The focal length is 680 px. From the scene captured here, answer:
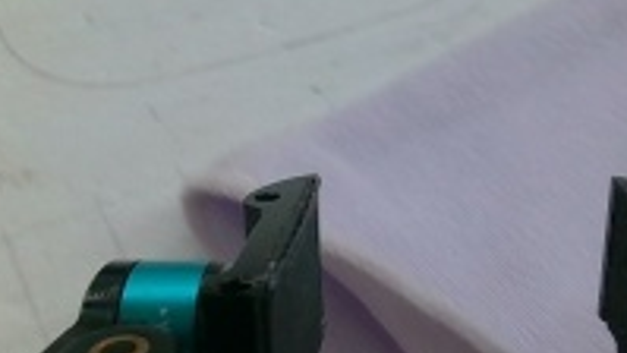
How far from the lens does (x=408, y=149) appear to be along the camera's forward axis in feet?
0.59

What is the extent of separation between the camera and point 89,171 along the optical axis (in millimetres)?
164

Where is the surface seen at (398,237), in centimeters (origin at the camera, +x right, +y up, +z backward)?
(2.0, -1.5, -16.0)

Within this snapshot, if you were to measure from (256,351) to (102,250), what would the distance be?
0.293 ft

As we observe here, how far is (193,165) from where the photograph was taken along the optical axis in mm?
168

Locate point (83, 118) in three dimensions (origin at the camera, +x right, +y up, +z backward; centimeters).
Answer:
(-5.5, 1.4, -17.4)

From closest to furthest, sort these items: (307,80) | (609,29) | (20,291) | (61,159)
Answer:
1. (20,291)
2. (61,159)
3. (307,80)
4. (609,29)

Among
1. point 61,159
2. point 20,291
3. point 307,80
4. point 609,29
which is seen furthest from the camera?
point 609,29

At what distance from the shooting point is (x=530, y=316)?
15.2cm

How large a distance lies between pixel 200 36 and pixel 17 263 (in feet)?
0.27

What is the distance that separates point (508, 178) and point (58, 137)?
11.3 cm

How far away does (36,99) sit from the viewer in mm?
175

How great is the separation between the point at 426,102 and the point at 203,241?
0.252ft

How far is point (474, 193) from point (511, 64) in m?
0.06

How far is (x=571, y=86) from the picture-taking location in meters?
0.21

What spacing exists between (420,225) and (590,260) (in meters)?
0.04

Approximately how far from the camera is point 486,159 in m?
0.18

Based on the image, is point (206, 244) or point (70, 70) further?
point (70, 70)

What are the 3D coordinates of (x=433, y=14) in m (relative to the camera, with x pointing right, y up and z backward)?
(0.039, 0.053, -0.220)

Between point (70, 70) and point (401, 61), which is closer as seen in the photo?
point (70, 70)

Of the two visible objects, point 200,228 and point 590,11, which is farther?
point 590,11

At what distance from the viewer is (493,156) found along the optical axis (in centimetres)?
18.4

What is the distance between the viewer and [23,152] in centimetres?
16.5
